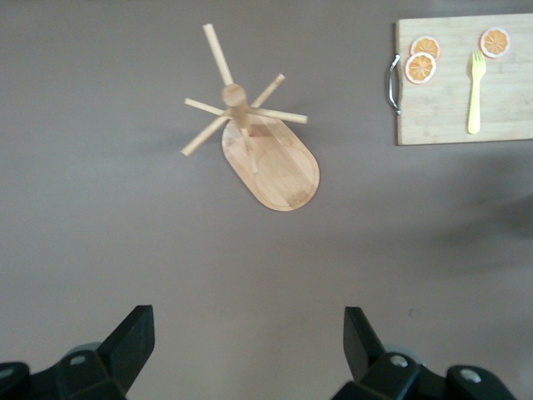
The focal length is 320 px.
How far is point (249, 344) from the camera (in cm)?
67.6
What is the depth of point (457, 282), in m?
0.679
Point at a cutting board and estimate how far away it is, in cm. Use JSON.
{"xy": [434, 106], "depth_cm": 62.9}
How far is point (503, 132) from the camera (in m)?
0.639
